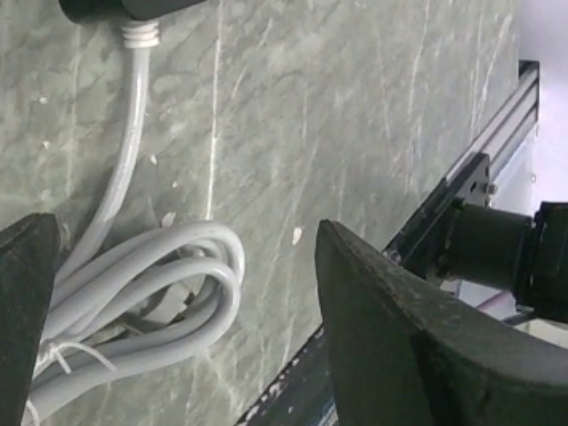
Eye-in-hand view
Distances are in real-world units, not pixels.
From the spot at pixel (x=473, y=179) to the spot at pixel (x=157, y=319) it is 15.5 in.
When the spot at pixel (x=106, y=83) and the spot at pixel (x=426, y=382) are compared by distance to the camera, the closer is the spot at pixel (x=426, y=382).
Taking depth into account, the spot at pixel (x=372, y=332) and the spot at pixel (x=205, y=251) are 5.8 in apart.
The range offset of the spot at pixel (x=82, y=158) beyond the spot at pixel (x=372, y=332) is 4.7 in.
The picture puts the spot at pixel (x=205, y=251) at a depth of 9.4 in.
